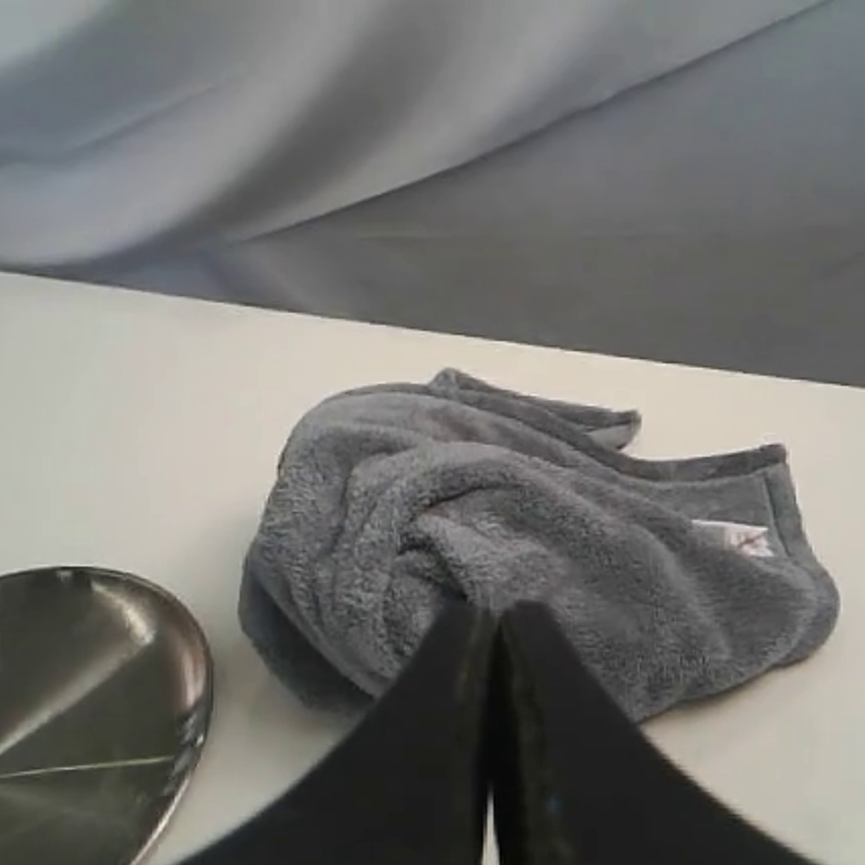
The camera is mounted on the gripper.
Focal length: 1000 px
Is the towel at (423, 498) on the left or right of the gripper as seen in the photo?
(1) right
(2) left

2

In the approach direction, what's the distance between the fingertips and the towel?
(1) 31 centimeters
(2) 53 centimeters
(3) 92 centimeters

1

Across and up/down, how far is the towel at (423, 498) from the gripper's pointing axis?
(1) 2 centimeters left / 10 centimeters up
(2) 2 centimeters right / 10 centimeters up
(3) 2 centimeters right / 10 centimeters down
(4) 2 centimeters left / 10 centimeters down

4

